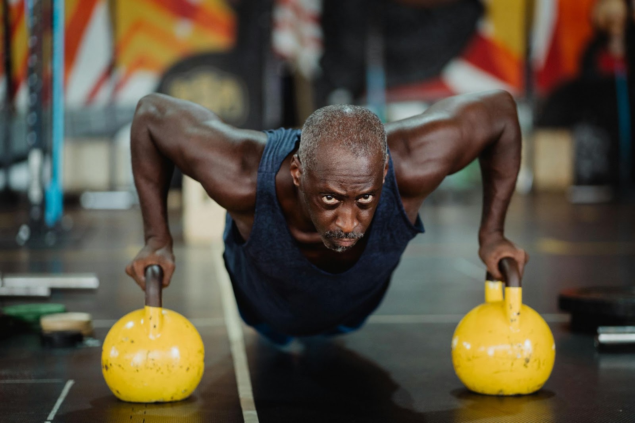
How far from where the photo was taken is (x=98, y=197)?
11852 mm

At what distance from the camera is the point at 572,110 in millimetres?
12500

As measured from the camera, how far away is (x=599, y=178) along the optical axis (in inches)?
494

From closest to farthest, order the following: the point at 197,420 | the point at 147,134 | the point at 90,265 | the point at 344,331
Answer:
1. the point at 197,420
2. the point at 147,134
3. the point at 344,331
4. the point at 90,265

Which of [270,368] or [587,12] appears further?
[587,12]

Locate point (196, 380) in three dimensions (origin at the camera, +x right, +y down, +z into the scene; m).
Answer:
(-0.33, 0.46, 2.12)

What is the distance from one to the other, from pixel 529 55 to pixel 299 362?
10578mm

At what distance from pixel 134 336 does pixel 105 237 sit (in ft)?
17.1

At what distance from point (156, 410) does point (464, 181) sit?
35.6ft

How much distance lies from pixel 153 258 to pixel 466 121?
0.99 m

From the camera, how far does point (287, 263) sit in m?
2.23

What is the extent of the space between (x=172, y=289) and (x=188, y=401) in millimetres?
2075

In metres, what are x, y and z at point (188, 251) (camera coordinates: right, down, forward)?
(-1.01, 0.31, 6.03)

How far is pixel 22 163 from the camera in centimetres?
1136

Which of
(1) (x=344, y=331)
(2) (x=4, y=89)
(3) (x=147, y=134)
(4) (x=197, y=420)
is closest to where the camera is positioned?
(4) (x=197, y=420)

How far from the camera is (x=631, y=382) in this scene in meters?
2.26

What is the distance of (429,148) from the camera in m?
2.18

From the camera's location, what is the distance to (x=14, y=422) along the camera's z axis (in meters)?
1.88

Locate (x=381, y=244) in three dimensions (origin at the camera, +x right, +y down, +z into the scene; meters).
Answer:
(0.18, 0.09, 2.22)

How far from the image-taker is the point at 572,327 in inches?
120

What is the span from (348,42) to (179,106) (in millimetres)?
10098

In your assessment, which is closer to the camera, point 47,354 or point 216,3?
point 47,354

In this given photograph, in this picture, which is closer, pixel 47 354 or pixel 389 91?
pixel 47 354
